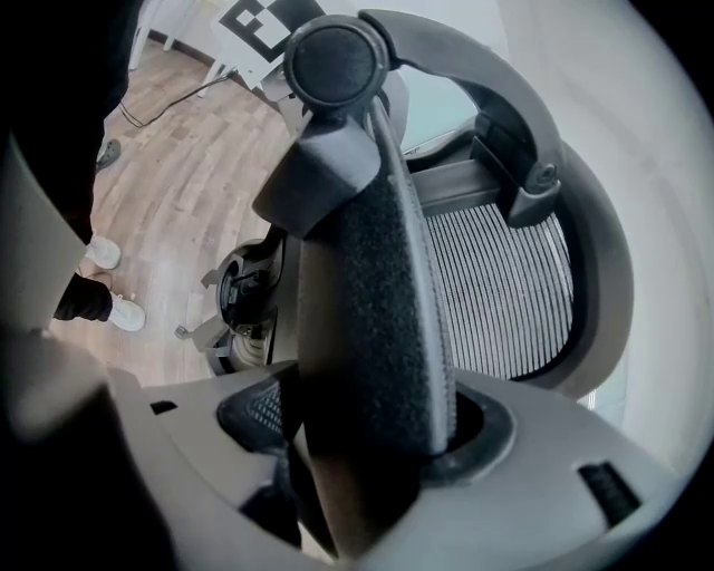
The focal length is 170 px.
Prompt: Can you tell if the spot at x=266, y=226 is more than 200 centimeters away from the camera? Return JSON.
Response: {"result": false}

